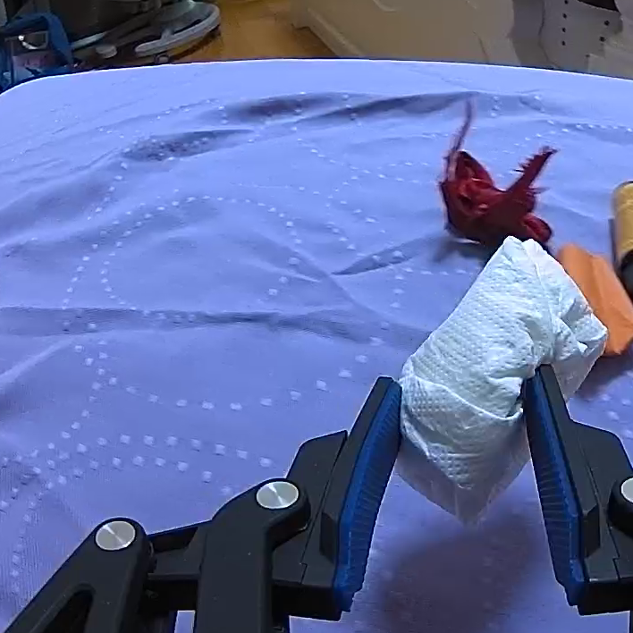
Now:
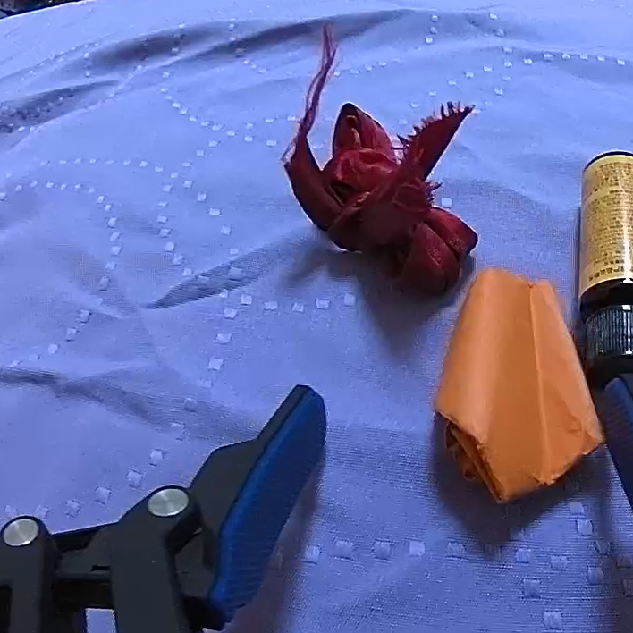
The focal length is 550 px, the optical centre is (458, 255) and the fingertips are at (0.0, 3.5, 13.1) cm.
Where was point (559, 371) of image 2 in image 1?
[615, 298]
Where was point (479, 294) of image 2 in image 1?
[562, 260]
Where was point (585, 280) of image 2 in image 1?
[620, 251]
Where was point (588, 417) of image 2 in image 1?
out of view
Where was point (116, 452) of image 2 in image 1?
[328, 359]
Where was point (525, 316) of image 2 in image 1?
[591, 272]
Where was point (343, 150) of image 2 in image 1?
[463, 180]
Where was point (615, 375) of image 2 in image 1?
out of view
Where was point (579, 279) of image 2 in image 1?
[616, 253]
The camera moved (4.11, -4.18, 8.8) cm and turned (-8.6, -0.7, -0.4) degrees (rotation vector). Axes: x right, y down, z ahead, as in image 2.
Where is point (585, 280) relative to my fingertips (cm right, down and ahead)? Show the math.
In image 1: (620, 251)
Lens distortion: small
Corrected for the turn = (620, 251) rotated by (8.6, 0.7, 0.4) degrees = (630, 169)
Disparity in y = 169 − 280 = -111 px
Pixels from centre = 169 − 255 = -86 px
Depth = (focal length × move down − pixels from centre × move ahead) ÷ disparity = (550 × (-4.18) − (-86) × 8.8) ÷ (-111) = (-2299 − (-756.8)) ÷ (-111) = -1542.2 ÷ (-111) = 13.9 cm
Right of the camera = (x − centre x) × depth ÷ focal length = (585 − 458) × 13.9 ÷ 550 = 3.2 cm
Down from the camera = (y − centre y) × depth ÷ focal length = (280 − 255) × 13.9 ÷ 550 = 0.6 cm
Offset = (right, down, depth) − fingertips = (3.2, 0.6, 13.9) − (0.0, 3.5, 13.1) = (3.2, -2.9, 0.8) cm
If I closed now, would that point be between the fingertips? no
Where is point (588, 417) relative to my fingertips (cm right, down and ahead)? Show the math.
In image 1: out of view, so can't triangulate
Estimated depth ≈ 11.2 cm
Right of the camera ≈ 2.8 cm
Down from the camera ≈ 3.5 cm
Offset = (right, down, depth) − fingertips = (2.8, 3.5, 11.2) − (0.0, 3.5, 13.1) = (2.8, 0.0, -1.9) cm
If I closed now, would that point be between the fingertips? maybe
